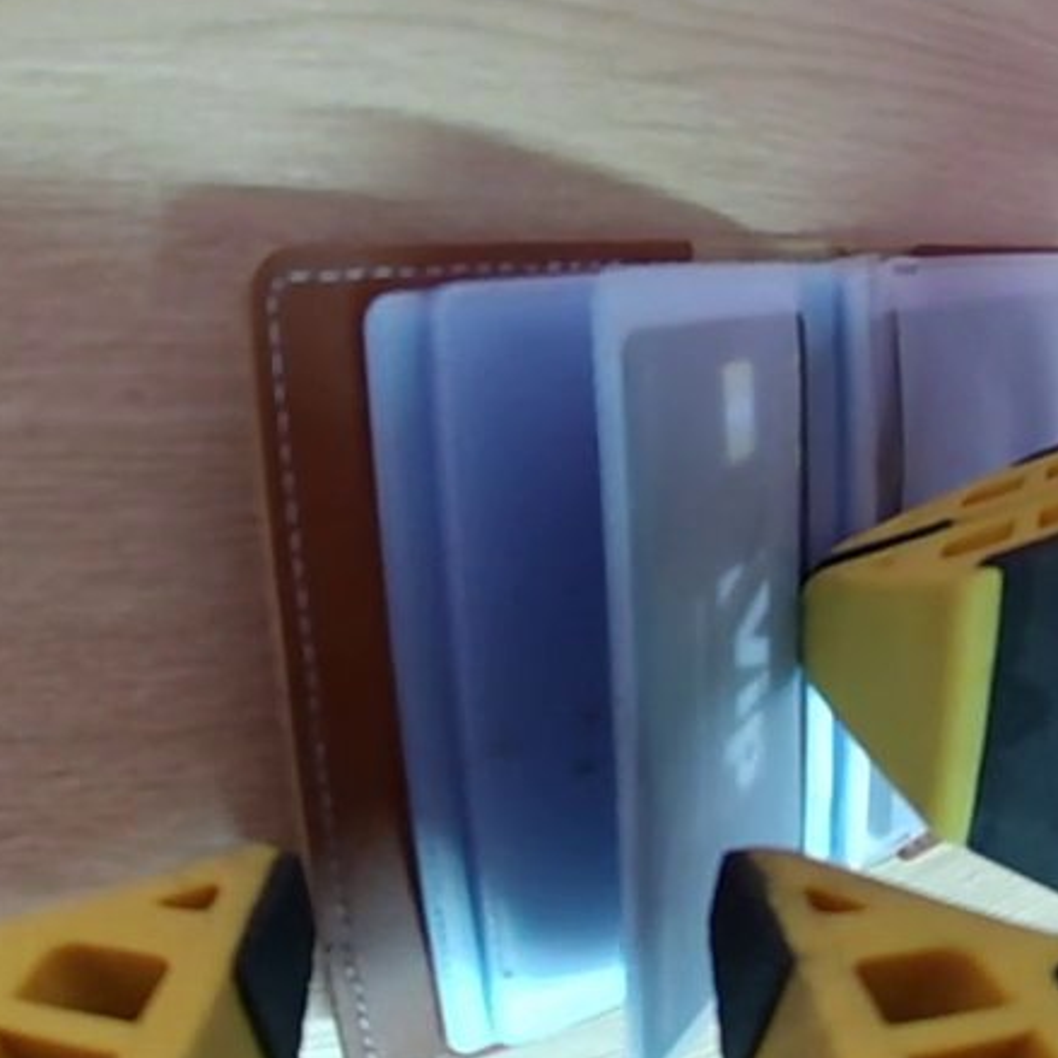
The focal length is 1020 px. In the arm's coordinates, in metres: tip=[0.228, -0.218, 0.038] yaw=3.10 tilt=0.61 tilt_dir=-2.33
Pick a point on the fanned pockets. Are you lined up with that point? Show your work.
Fanned pockets: pixel (500, 895)
Going straight down, the gripper lands at: (425, 804)
Offset right in the picture ≈ 0.008 m
Offset up in the picture ≈ -0.013 m
Picture right, in the arm's axes = (cos(yaw), sin(yaw)) = (cos(3.10), sin(3.10)) = (-0.999, 0.042)
Picture up, in the arm's axes = (-sin(yaw), cos(yaw)) = (-0.042, -0.999)
Move = offset right × picture right + offset up × picture up = 0.008 × (-0.999, 0.042) + (-0.013) × (-0.042, -0.999) = (-0.007, 0.013) m
Goal = tip + move = (0.228, -0.218) + (-0.007, 0.013) = (0.221, -0.205) m
Length of the move = √((-0.007)² + 0.013²) = 0.015 m
Lined up (within 0.02 m)? 0.015 < 0.02, so yes
